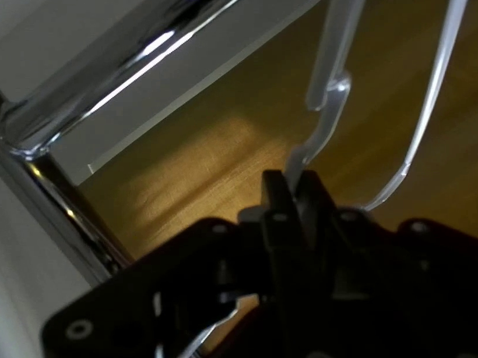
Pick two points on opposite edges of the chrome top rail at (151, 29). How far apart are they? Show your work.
True size ≈ 2.2 cm
Edges: (135, 9), (170, 53)
Apparent size = √((170 - 135)² + (53 - 9)²) = 56 px
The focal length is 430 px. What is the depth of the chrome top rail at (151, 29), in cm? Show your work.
Depth = focal length · true size / apparent size = 430 · 2.2 / 56 = 16.9 cm
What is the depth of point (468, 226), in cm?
113.4
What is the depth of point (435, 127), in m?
1.194
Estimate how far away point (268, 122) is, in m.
1.263
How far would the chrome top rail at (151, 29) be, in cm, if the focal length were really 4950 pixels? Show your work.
Depth = focal length · true size / apparent size = 4950 · 2.2 / 56 = 194.5 cm
